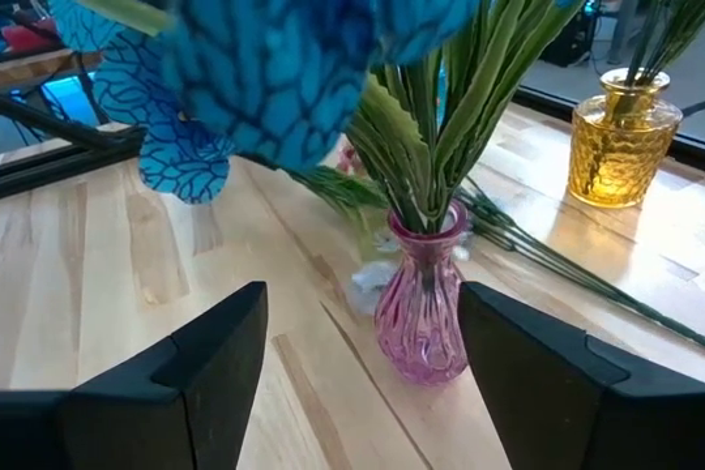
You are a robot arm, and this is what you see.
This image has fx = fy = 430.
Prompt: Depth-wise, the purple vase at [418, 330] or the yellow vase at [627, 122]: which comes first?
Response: The purple vase, it seems.

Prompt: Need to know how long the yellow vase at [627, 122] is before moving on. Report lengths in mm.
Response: That's around 97 millimetres.

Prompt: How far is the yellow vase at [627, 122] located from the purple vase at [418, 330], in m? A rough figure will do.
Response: Approximately 0.25 metres.

